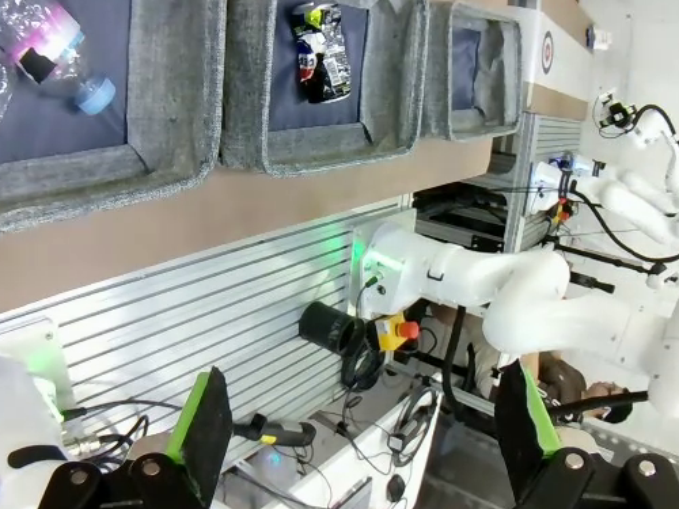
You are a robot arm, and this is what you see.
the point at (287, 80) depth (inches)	21
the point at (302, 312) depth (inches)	36
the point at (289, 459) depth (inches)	37
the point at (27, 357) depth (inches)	20
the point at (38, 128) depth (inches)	13
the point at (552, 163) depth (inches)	81
